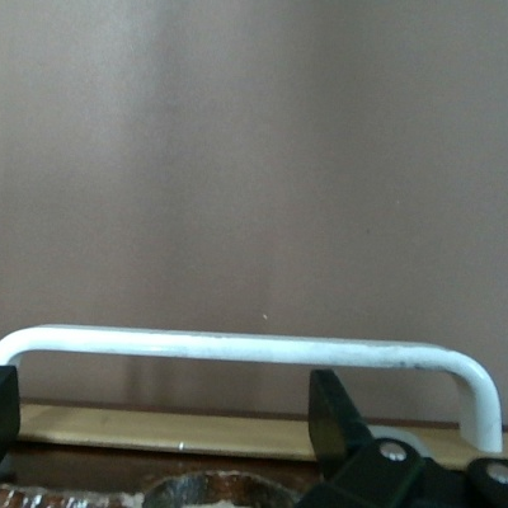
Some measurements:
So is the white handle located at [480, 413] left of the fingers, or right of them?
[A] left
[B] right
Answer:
B
